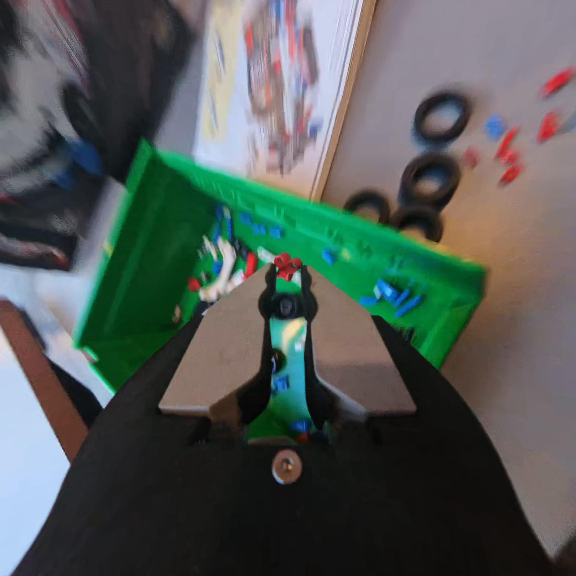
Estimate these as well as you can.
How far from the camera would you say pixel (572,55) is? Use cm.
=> approx. 19.1cm
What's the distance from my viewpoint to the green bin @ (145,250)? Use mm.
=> approx. 277mm
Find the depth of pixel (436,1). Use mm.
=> approx. 235mm
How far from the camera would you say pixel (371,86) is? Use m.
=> approx. 0.254m
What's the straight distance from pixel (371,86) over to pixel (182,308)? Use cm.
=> approx. 33.1cm
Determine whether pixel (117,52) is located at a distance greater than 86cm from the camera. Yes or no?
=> no
